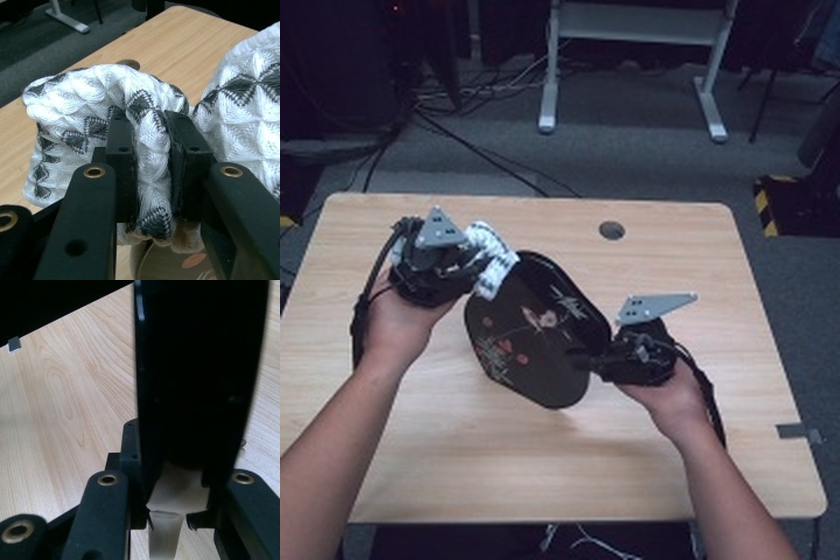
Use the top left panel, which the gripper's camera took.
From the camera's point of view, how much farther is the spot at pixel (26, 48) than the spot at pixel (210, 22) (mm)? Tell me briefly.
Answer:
Approximately 1200 millimeters.
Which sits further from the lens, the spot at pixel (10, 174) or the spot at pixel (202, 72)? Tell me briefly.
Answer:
Looks like the spot at pixel (202, 72).
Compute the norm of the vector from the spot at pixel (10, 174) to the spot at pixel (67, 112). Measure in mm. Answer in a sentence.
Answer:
They're about 270 millimeters apart.
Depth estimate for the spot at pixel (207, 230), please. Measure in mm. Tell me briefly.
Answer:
About 80 millimeters.
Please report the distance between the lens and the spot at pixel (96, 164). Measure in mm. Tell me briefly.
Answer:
Depth: 77 millimeters.
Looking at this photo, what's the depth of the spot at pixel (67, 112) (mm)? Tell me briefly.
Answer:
Estimated at 110 millimeters.
